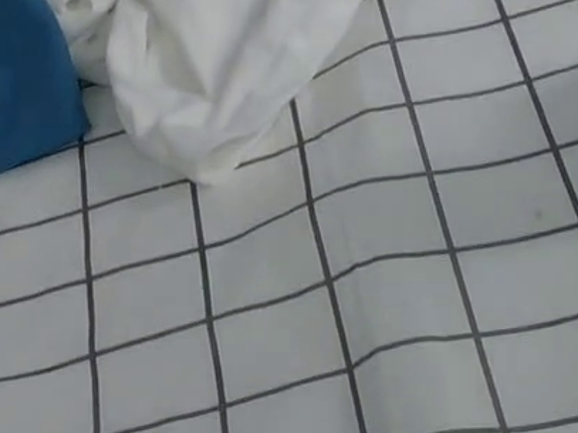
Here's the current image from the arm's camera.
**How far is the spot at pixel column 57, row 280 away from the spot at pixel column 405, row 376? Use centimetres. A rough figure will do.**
15

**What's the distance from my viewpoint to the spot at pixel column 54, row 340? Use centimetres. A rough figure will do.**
48

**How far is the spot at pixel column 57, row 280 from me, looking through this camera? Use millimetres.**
505

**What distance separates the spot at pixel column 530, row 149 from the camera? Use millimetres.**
488

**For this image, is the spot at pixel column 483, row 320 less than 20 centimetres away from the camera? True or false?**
false

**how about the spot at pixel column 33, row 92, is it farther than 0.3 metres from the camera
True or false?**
true

